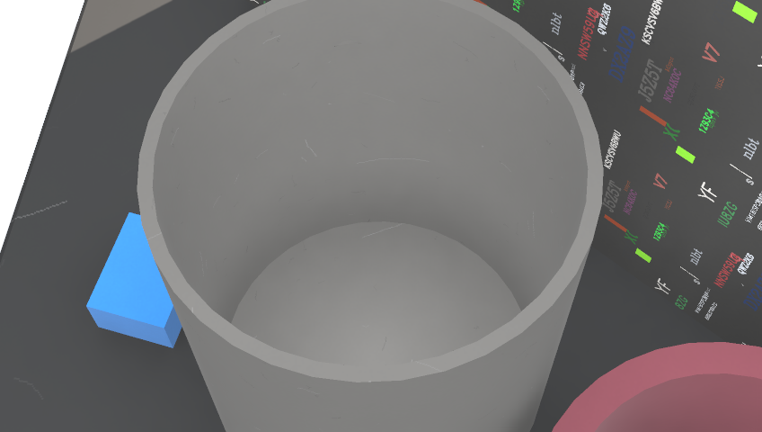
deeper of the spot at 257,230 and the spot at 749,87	the spot at 257,230
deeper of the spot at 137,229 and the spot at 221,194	the spot at 137,229
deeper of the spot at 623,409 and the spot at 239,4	the spot at 239,4
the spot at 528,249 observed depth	295 mm
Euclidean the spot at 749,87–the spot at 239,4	192 mm
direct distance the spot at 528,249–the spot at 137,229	110 mm
